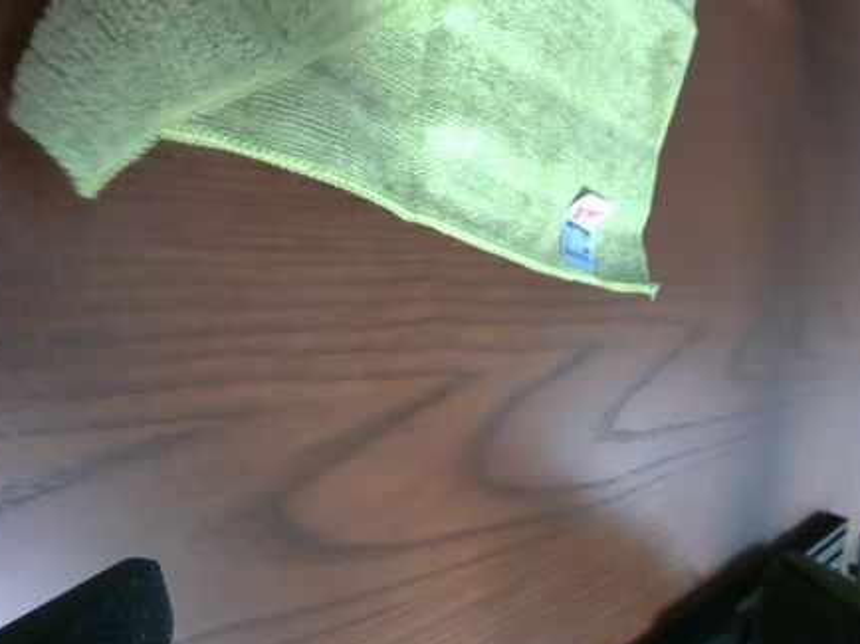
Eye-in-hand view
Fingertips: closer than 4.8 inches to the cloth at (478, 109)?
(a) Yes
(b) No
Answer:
b
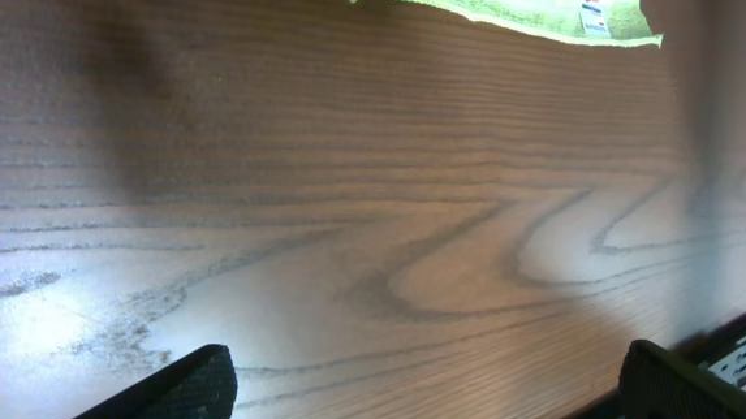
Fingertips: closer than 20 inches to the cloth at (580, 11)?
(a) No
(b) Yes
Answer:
b
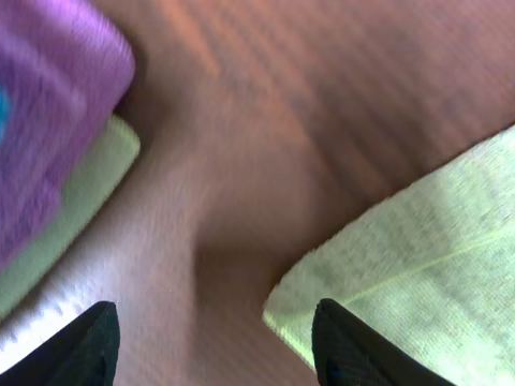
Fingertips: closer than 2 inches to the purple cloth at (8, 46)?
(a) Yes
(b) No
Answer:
b
